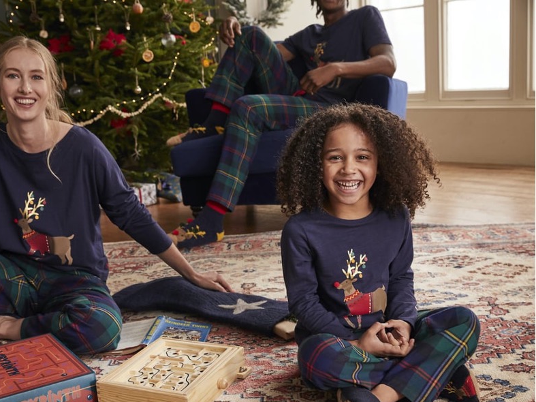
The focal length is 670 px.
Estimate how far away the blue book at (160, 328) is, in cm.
177.4
